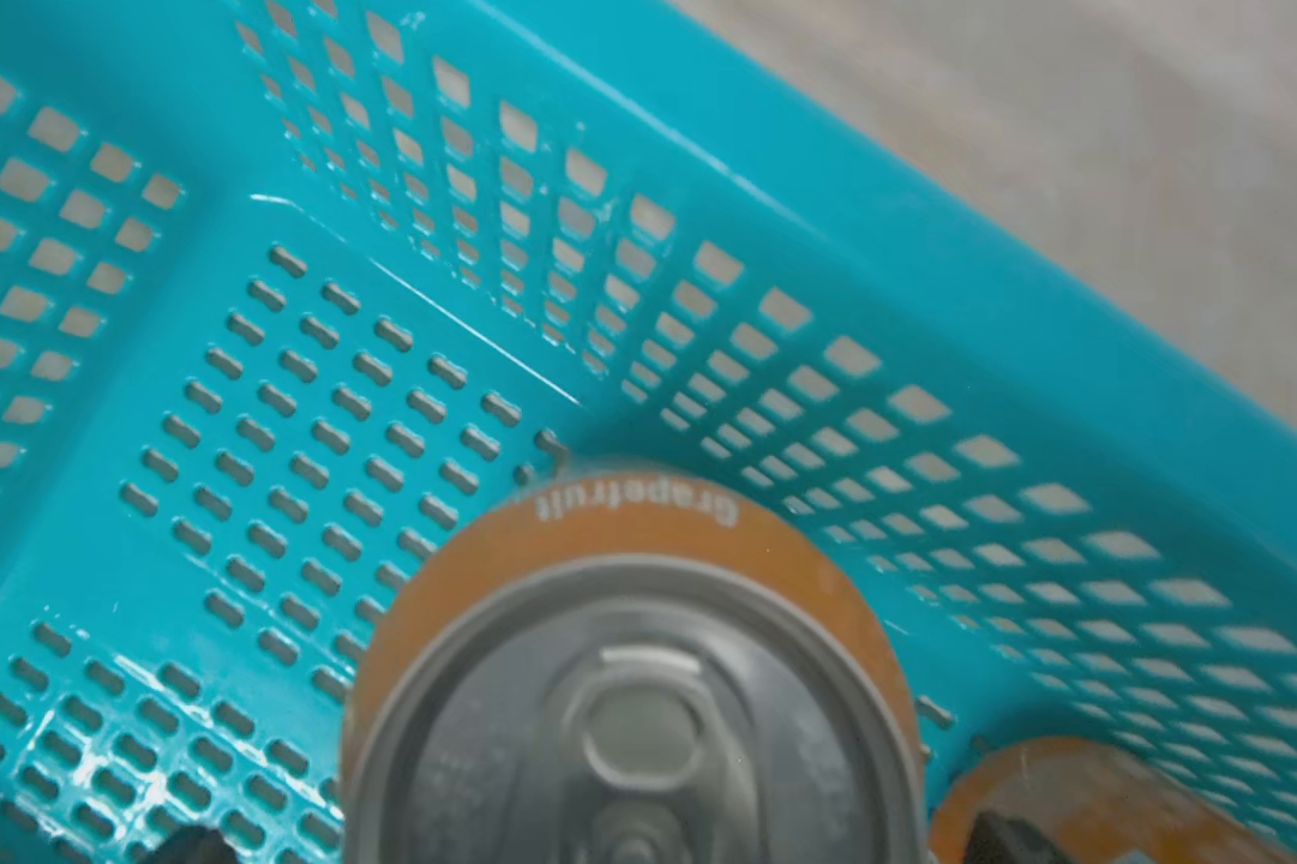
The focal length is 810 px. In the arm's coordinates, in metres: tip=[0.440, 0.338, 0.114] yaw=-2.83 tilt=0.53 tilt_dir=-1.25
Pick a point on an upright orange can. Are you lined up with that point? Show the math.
Upright orange can: at (634, 771)
Going straight down, the gripper lands at: (609, 833)
Error right in the image: about 0.002 m
Error up in the image: about 0.013 m
Image right, in the arm's axes = (cos(yaw), sin(yaw)) = (cos(-2.83), sin(-2.83)) = (-0.952, -0.307)
Image up, in the arm's axes = (-sin(yaw), cos(yaw)) = (0.307, -0.952)
Move = error right * image right + error up * image up = 0.002 * (-0.952, -0.307) + 0.013 * (0.307, -0.952) = (0.002, -0.013) m
Goal = tip + move = (0.440, 0.338) + (0.002, -0.013) = (0.442, 0.325) m
Length of the move = sqrt(0.002^2 + (-0.013)^2) = 0.013 m
Lined up (within 0.02 m)? 0.013 < 0.02, so yes
